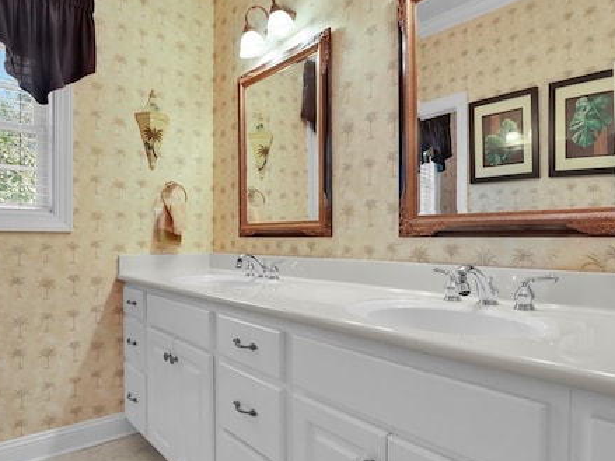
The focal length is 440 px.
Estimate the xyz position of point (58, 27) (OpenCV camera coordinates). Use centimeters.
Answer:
(-120, -98, 209)

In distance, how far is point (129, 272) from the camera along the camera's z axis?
2287 mm

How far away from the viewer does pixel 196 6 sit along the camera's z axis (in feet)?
8.57

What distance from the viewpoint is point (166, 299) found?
71.6 inches

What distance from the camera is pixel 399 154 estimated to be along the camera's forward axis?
1.62 metres

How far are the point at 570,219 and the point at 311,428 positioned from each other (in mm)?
899

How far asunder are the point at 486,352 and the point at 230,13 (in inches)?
96.4

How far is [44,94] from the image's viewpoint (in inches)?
80.4

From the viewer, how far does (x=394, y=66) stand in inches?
65.1

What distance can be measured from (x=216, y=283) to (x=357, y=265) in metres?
0.67

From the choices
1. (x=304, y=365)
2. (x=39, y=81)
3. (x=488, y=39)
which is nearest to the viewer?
(x=304, y=365)

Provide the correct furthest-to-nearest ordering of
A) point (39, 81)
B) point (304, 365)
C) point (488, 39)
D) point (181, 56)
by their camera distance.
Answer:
point (181, 56) > point (39, 81) > point (488, 39) > point (304, 365)

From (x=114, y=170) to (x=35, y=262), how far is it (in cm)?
60

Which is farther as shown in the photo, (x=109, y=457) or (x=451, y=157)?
(x=109, y=457)

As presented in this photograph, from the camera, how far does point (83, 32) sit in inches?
84.7

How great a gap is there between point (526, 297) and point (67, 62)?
222 centimetres

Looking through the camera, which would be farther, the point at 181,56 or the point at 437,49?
the point at 181,56

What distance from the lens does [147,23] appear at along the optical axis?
2412 mm

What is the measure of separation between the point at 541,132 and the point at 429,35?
542mm

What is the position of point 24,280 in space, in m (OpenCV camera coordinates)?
(-1.35, 0.24, 2.03)

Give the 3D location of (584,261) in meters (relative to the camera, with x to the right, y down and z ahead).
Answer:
(0.75, 0.08, 1.19)

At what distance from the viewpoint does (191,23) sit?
2.59 metres

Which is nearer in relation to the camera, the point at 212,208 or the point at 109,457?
the point at 109,457
